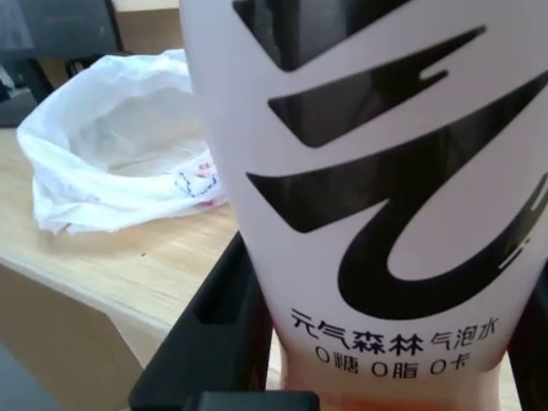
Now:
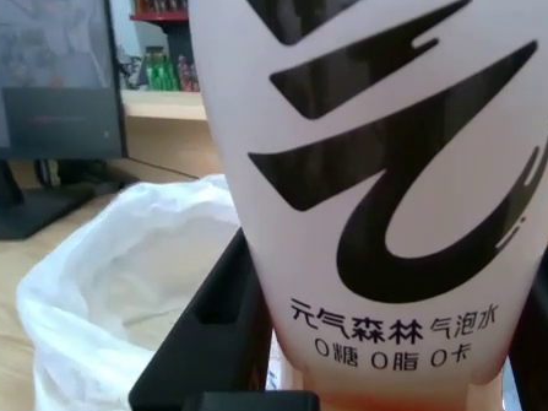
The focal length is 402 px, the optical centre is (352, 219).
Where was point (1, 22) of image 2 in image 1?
out of view
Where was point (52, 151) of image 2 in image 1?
[65, 48]
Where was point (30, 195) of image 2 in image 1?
hidden
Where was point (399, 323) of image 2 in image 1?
moved
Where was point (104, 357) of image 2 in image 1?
[78, 172]
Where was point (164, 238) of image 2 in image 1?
[136, 104]
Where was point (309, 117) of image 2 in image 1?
moved
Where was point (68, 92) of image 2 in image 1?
out of view
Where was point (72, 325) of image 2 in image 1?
[57, 152]
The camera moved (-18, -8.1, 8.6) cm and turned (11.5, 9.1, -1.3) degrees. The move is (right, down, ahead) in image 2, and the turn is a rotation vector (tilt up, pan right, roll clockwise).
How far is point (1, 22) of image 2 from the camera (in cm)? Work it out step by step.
Same point in image 1: out of view, so can't triangulate
Estimated depth ~ 56.3 cm
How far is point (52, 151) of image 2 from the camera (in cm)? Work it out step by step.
Same point in image 1: (65, 48)
Lens distortion: small
Without the rotation = (65, 48) rotated by (-11.5, -9.1, 1.3) degrees = (-16, 113)
Parallax in x = -16 - 52 = -68 px
Pixels from centre = -16 - 352 = -368 px
Depth = (focal length * move right - pixels from centre * move ahead) / parallax = (402 * (-18) - (-368) * 8.6) / (-68) = (-7236 - (-3164.8)) / (-68) = -4071.2 / (-68) = 59.9 cm
